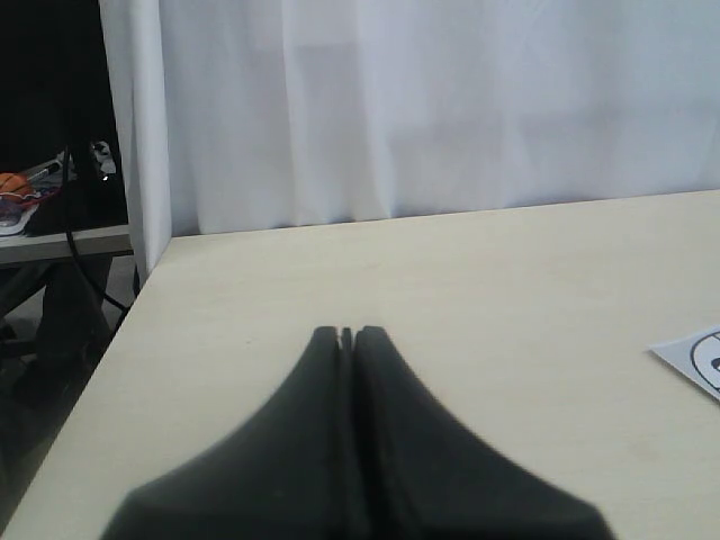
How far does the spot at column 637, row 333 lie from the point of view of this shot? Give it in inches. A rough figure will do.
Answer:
It's 18in away.
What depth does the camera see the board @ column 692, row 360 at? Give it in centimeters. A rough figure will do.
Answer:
Roughly 41cm from the viewpoint.
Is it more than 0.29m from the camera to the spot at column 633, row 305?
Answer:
yes
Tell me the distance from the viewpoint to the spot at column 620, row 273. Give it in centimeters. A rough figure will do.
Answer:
About 53cm.
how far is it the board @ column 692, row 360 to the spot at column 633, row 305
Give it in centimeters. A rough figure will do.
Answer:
Roughly 8cm in a straight line.
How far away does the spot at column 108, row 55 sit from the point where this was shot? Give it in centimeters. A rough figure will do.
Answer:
Roughly 61cm from the viewpoint.
